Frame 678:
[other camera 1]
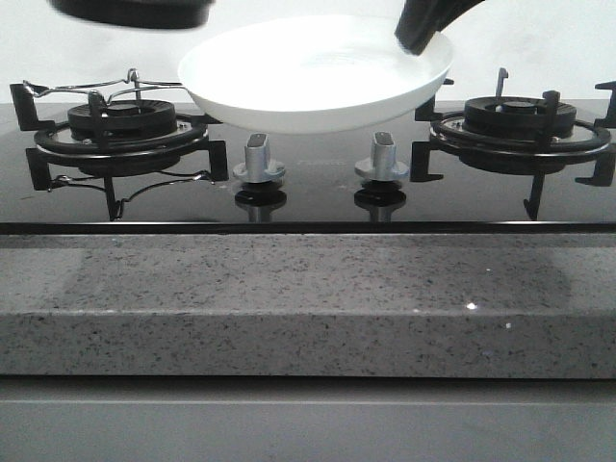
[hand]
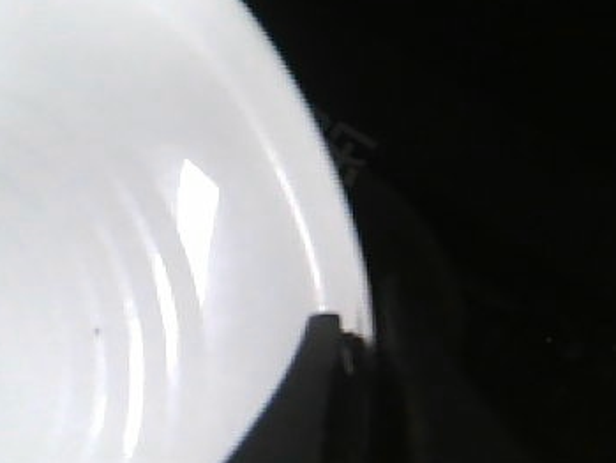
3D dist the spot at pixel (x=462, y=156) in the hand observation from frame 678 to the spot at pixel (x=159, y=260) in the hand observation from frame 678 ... 11 cm.
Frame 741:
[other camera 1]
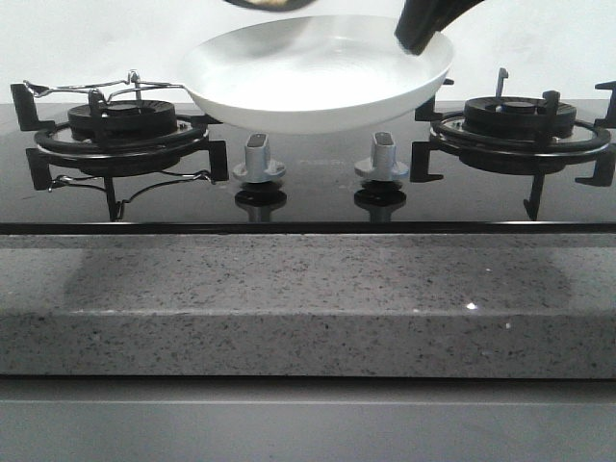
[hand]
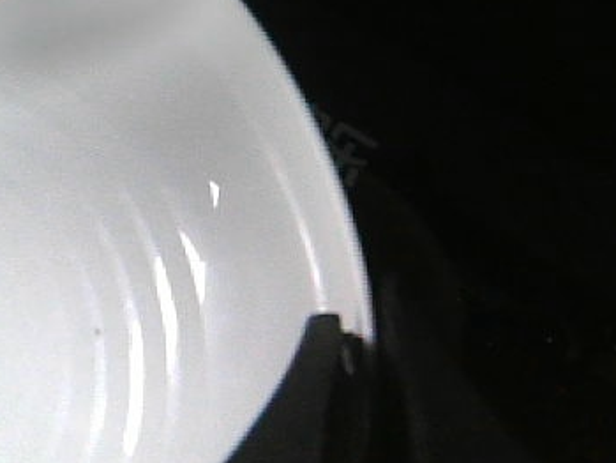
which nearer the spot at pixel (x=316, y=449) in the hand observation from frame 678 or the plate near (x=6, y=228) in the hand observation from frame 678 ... The spot at pixel (x=316, y=449) in the hand observation from frame 678.
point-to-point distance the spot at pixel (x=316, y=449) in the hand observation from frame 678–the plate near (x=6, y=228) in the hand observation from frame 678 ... 9 cm.
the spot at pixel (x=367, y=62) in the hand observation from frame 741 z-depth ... 24 cm.
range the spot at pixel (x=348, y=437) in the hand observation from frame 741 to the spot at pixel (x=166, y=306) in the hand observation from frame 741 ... 5 cm.
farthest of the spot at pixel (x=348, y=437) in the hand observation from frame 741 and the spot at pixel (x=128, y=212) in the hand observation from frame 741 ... The spot at pixel (x=128, y=212) in the hand observation from frame 741.
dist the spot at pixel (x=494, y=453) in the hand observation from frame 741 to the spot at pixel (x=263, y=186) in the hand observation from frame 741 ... 5 cm.
